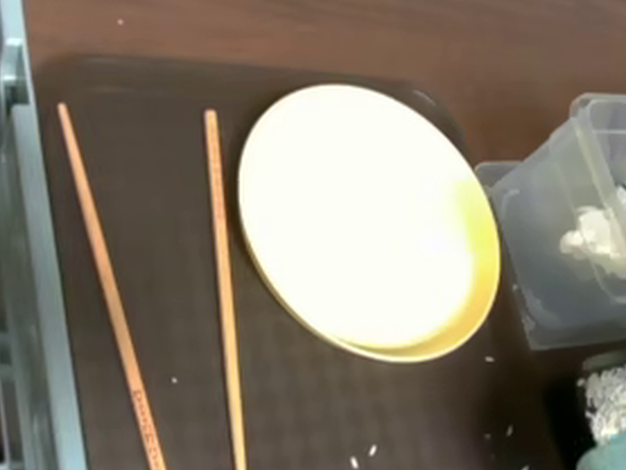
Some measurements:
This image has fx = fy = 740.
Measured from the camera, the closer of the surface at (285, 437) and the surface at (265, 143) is the surface at (285, 437).
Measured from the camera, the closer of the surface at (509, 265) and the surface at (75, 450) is the surface at (75, 450).
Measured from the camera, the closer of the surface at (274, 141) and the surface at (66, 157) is the surface at (66, 157).
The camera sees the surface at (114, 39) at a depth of 45.0 cm.
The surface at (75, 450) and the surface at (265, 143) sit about 25.0 cm from each other.
